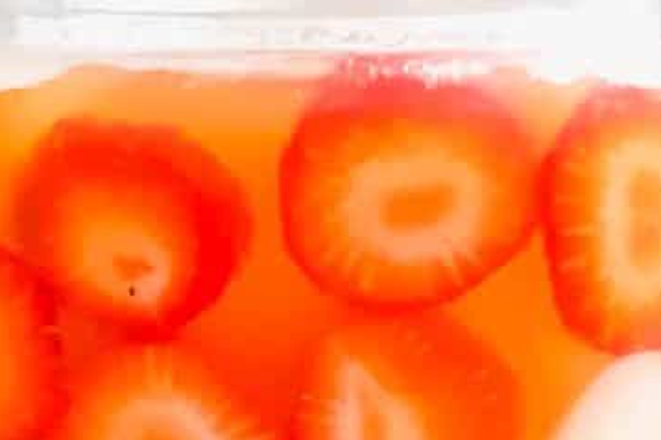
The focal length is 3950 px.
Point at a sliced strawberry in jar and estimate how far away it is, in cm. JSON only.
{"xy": [650, 219], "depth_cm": 49.1}
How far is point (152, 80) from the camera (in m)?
0.491
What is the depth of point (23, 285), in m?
0.498
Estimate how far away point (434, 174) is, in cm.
48.6
